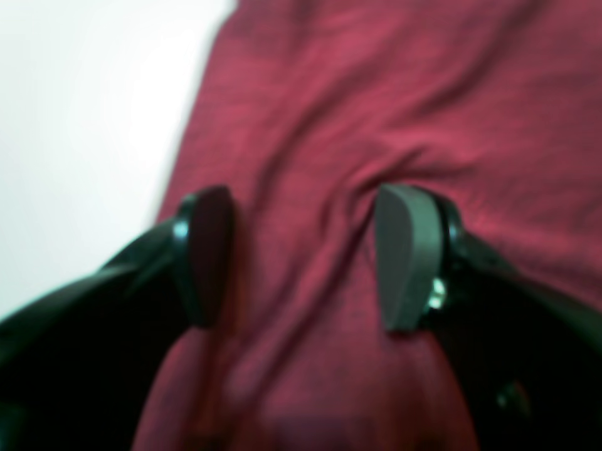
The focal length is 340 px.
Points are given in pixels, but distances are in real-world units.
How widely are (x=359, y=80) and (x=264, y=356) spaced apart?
0.10m

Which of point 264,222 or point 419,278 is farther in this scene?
point 264,222

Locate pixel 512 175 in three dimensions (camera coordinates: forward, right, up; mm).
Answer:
(109, 69, 16)

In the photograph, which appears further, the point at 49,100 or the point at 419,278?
the point at 49,100

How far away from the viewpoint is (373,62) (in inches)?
4.87

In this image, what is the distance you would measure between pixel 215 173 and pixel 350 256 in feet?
0.19

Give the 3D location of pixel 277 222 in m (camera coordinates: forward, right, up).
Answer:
(0.118, -0.008, 0.001)

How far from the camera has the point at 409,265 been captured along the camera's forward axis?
81mm

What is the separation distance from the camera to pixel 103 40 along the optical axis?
0.16 m

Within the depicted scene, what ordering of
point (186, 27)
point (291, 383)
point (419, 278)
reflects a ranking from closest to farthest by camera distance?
point (419, 278) < point (291, 383) < point (186, 27)

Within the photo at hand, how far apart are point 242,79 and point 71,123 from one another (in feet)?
0.28

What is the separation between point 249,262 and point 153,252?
4.1 centimetres

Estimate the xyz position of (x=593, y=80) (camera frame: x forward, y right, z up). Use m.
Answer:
(0.118, 0.104, 0.052)

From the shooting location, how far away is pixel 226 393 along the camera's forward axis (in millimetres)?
113

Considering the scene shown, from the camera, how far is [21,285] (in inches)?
5.95

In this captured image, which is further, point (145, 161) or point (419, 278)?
point (145, 161)

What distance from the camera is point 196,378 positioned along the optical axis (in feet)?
0.37

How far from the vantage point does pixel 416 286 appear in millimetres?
81

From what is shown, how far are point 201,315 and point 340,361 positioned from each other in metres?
0.05

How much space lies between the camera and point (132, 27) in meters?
0.16

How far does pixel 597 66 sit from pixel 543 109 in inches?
0.96

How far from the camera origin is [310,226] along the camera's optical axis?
0.12 meters

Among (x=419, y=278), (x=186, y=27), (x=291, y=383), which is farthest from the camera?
(x=186, y=27)
